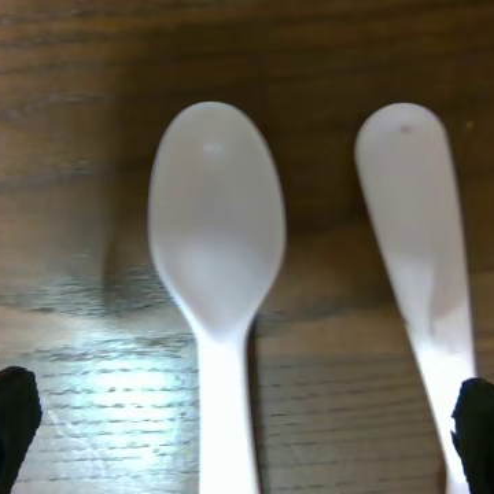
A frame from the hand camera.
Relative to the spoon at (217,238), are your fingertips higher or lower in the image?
lower

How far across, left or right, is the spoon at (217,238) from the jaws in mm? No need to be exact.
7 millimeters to the left

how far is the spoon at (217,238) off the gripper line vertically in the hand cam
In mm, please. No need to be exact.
23 millimeters up

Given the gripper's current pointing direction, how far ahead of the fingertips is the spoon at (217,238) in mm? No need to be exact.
37 millimeters

